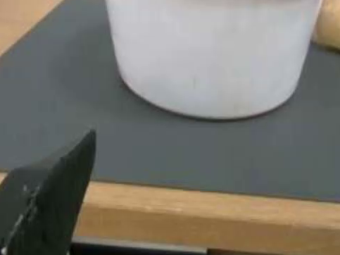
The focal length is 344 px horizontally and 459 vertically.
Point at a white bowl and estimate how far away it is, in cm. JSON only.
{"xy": [213, 17], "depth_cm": 25.9}
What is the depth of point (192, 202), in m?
0.238
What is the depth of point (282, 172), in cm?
26.5
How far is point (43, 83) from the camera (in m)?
0.342
